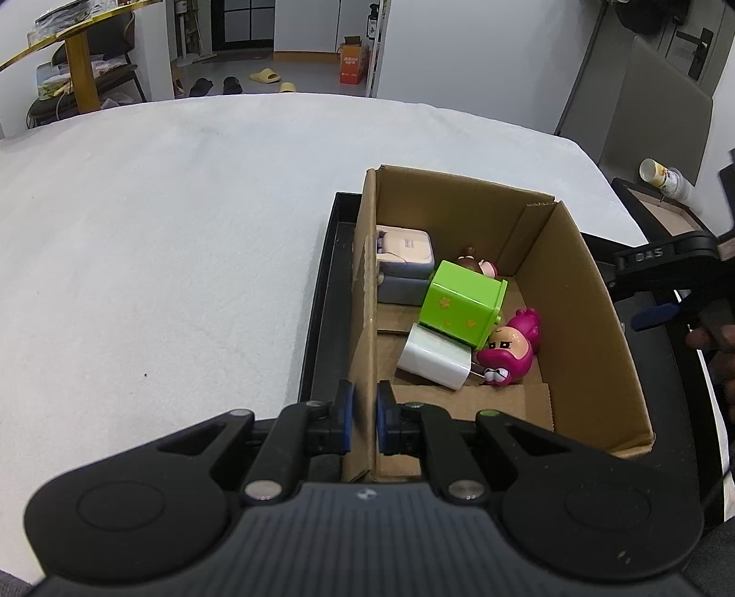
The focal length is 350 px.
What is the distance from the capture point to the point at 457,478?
6.1 centimetres

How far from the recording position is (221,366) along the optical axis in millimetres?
223

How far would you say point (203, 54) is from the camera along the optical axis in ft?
7.366

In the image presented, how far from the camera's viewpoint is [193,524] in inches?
1.74

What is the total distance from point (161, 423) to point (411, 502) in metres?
0.203

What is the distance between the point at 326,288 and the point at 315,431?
0.189m

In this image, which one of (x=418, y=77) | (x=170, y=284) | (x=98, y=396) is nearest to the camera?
(x=98, y=396)

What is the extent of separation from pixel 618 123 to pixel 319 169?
699 millimetres

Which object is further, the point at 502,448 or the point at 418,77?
the point at 418,77

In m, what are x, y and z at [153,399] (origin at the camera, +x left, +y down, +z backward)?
(0.147, 0.069, -0.199)

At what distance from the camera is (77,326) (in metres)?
0.221

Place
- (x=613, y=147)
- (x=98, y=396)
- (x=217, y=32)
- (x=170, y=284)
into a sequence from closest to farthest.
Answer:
(x=98, y=396)
(x=170, y=284)
(x=613, y=147)
(x=217, y=32)

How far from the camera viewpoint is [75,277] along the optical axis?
9.92 inches

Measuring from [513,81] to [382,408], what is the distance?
5.346ft

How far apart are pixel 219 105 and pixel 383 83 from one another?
104.4 centimetres

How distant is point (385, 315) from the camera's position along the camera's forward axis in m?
0.253

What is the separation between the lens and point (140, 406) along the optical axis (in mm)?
194

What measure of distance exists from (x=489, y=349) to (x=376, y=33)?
1647 millimetres

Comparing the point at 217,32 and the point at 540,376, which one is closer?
the point at 540,376

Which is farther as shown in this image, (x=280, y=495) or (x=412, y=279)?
(x=412, y=279)

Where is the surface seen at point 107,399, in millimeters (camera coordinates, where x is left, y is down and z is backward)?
(188, 72, -191)

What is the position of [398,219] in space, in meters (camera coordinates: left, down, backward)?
(-0.023, -0.059, -0.253)

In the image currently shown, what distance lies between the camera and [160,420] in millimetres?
190
